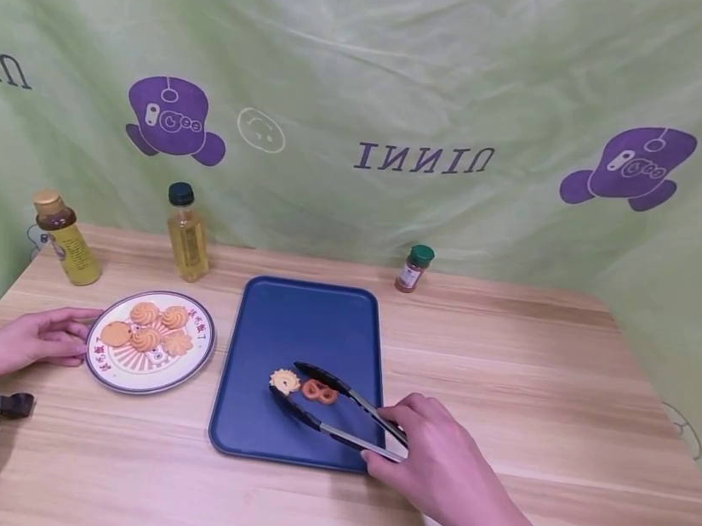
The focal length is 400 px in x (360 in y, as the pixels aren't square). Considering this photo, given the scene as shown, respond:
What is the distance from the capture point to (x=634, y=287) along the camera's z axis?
2.382 feet

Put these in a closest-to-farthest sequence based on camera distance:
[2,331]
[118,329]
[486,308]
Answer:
[2,331]
[118,329]
[486,308]

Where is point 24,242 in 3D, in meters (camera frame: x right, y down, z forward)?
(-0.587, -0.041, 0.629)

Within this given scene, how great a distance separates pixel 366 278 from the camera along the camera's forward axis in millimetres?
730

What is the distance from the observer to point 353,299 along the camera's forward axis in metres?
0.67

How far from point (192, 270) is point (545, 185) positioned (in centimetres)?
55.0

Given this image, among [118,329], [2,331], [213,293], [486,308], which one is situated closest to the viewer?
[2,331]

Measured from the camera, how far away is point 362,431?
20.47 inches

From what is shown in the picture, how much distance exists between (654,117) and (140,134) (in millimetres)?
646

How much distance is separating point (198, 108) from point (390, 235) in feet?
1.21

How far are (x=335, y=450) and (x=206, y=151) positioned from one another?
470mm

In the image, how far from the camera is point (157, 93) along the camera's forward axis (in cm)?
45.1

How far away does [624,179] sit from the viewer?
0.61 meters

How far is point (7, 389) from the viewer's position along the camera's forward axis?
17.77 inches

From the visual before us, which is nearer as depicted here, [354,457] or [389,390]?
[354,457]

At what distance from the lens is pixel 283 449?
0.48 meters

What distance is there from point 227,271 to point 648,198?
0.64 meters

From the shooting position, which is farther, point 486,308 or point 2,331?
point 486,308

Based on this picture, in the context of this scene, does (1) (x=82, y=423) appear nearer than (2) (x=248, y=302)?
Yes

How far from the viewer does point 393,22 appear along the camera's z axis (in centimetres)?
38.4

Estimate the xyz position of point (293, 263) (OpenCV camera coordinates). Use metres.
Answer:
(-0.106, 0.001, 0.724)

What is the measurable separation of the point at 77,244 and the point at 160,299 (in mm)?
150

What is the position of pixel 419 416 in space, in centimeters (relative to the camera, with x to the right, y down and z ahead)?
(6.6, 16.9, 41.6)
